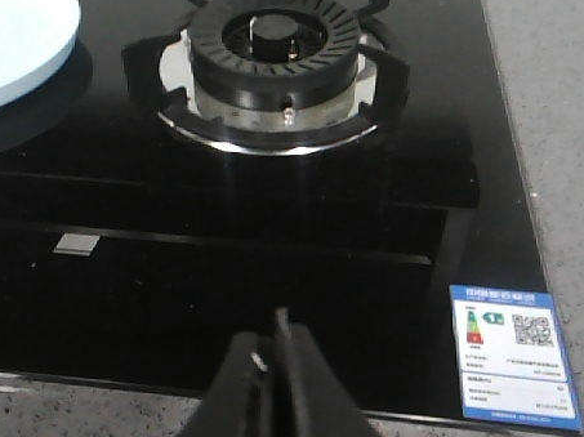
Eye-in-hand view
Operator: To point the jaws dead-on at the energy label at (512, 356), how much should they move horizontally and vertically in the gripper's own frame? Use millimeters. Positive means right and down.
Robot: 103, 84
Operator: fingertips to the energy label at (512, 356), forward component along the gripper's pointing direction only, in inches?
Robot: 5.3
